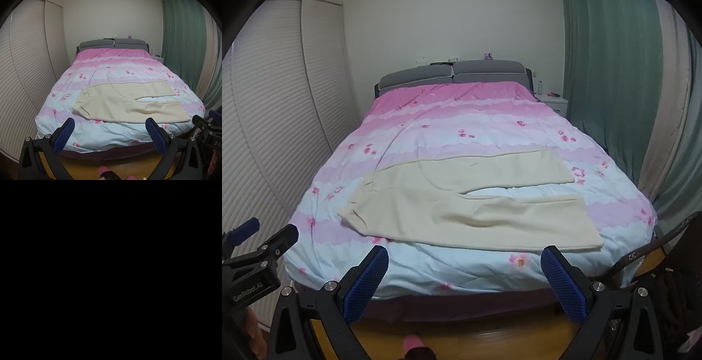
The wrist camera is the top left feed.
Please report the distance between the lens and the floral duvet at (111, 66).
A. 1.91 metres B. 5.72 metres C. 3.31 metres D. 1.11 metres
D.
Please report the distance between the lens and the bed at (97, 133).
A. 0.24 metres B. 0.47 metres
B.
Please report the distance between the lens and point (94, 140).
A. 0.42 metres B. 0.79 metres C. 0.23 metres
A.
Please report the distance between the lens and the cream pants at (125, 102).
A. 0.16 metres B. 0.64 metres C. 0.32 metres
B.
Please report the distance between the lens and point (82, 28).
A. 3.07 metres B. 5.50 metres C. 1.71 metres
C.
